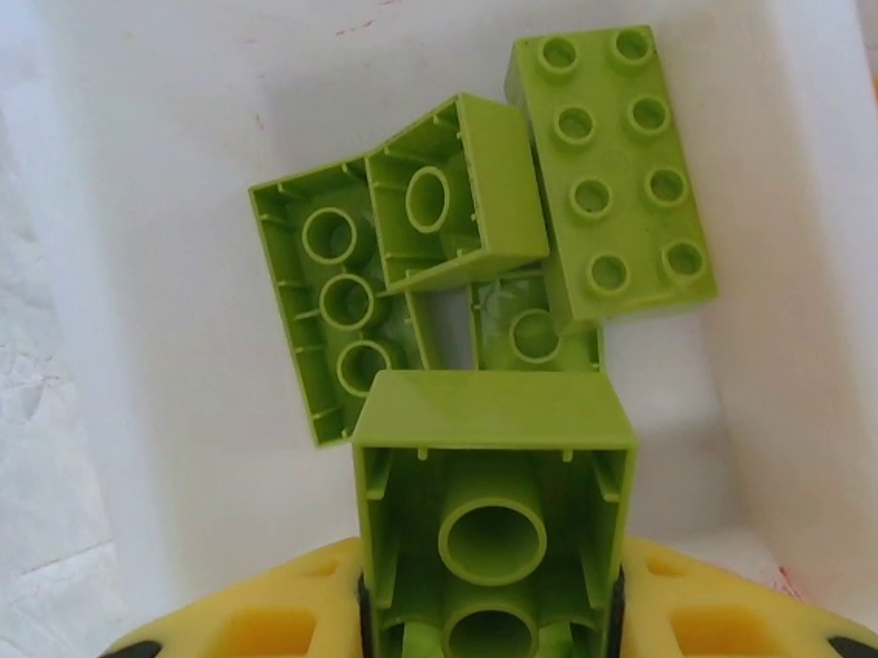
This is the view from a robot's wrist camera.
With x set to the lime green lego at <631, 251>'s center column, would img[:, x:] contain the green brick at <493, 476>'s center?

no

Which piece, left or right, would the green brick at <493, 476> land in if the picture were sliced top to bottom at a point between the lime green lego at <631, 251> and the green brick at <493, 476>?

left

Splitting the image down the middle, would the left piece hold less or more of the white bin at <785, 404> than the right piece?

less

